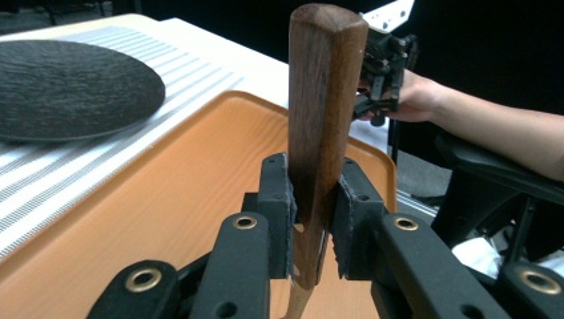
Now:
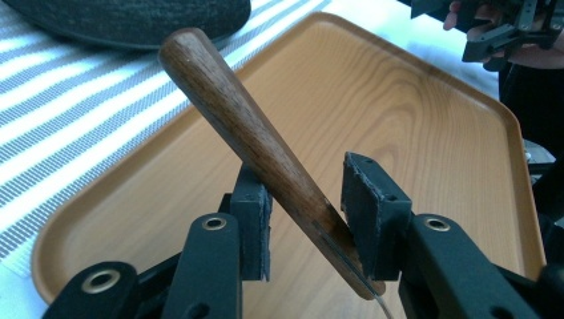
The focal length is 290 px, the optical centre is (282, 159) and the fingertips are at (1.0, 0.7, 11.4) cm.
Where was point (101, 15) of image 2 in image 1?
[28, 113]
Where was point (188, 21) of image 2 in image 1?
[109, 111]
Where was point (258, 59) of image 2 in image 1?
[172, 135]
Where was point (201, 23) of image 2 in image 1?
[120, 111]
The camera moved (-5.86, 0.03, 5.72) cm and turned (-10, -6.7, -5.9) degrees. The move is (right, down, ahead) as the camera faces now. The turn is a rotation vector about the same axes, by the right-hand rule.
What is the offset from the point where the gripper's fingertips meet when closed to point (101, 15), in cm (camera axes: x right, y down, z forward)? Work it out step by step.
Match in image 1: (28, 113)
Lens distortion: small
With the camera's turn undone = (28, 113) rotated by (10, 6.7, 5.9) degrees = (80, 42)
Parallax in y = 42 - 15 = 27 px
Pixels from centre = 42 - 159 = -117 px
Depth = (focal length * move down - pixels from centre * move ahead) / parallax = (290 * 0.03 - (-117) * 5.72) / 27 = (8.7 - (-669.24)) / 27 = 677.94 / 27 = 25.1 cm
Right of the camera ~ -15.8 cm
Down from the camera ~ -12.7 cm
Offset = (right, down, depth) - fingertips = (-15.8, -12.7, 25.1) - (1.0, 0.7, 11.4) = (-16.8, -13.4, 13.7) cm
Between the fingers? no
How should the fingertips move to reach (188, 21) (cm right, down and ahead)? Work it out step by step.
Match in image 1: (109, 111)
Lens distortion: small
With the camera's turn undone = (109, 111) rotated by (10, 6.7, 5.9) degrees = (153, 46)
Parallax in x = 153 - 188 = -35 px
Pixels from centre = 153 - 282 = -129 px
Depth = (focal length * move right - pixels from centre * move ahead) / parallax = (290 * (-5.86) - (-129) * 5.72) / (-35) = (-1699.4 - (-737.88)) / (-35) = -961.52 / (-35) = 27.5 cm
Right of the camera = (x - centre x) * depth / focal length = (188 - 282) * 27.5 / 290 = -8.9 cm
Down from the camera = (y - centre y) * depth / focal length = (21 - 159) * 27.5 / 290 = -13.1 cm
Offset = (right, down, depth) - fingertips = (-8.9, -13.1, 27.5) - (1.0, 0.7, 11.4) = (-9.9, -13.8, 16.1) cm
Between the fingers? no
